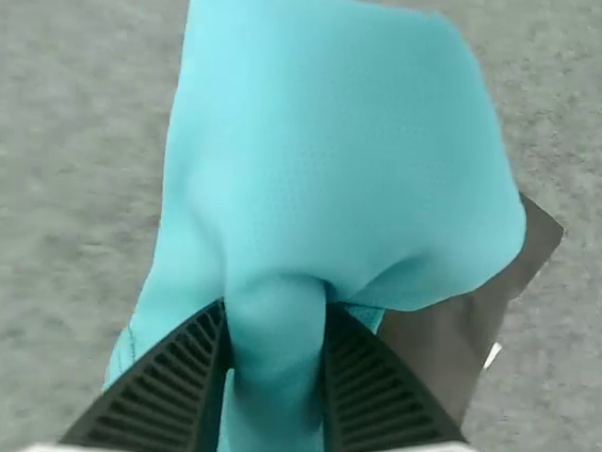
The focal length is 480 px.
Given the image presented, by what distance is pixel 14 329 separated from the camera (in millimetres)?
270

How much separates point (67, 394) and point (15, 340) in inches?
1.65

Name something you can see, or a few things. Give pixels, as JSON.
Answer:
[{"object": "dark shirt", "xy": [457, 325]}]

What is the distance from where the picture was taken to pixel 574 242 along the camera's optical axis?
1.097ft

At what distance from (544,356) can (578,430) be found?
0.050m

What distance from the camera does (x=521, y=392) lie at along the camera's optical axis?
0.305 metres

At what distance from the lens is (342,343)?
0.360ft

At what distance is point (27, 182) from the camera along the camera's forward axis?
290 mm

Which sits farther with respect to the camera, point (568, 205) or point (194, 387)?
point (568, 205)

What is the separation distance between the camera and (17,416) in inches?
10.26

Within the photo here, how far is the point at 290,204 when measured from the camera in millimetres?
103

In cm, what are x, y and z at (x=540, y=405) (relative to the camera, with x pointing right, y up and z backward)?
(15.3, -11.5, -30.5)

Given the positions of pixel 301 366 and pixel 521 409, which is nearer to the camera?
pixel 301 366

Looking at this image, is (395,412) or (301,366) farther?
(301,366)

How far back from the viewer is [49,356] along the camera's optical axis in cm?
27.0

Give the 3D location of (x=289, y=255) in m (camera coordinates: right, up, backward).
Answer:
(-0.003, -0.006, -0.105)

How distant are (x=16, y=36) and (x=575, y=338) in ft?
1.356

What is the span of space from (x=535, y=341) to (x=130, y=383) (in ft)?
0.962
